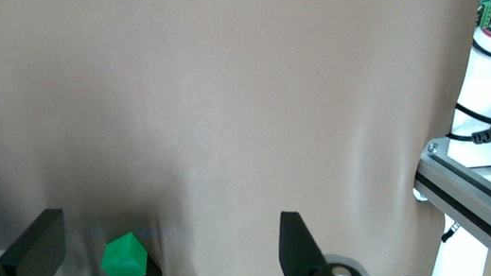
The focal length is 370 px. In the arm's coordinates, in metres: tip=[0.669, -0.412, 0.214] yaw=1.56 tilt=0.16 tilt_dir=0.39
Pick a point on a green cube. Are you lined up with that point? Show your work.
Green cube: pixel (123, 260)
Going straight down, the gripper lands at: (172, 106)
Offset right in the image ≈ -0.056 m
Offset up in the image ≈ -0.157 m
Image right, in the arm's axes = (cos(yaw), sin(yaw)) = (cos(1.56), sin(1.56)) = (0.011, 1.000)
Image up, in the arm's axes = (-sin(yaw), cos(yaw)) = (-1.000, 0.011)
Move = offset right × image right + offset up × image up = -0.056 × (0.011, 1.000) + (-0.157) × (-1.000, 0.011) = (0.156, -0.058) m
Goal = tip + move = (0.669, -0.412) + (0.156, -0.058) = (0.825, -0.470) m
Length of the move = √(0.156² + (-0.058)²) = 0.166 m
Lined up (within 0.02 m)? 0.166 ≥ 0.02, so no
